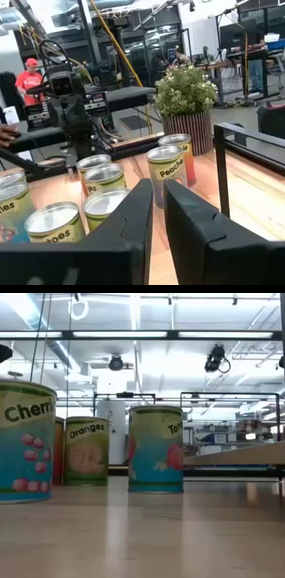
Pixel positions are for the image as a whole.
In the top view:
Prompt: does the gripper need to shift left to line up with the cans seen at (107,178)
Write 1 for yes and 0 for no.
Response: 1

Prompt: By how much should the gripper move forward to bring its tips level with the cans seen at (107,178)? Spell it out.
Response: Twenty-six centimetres.

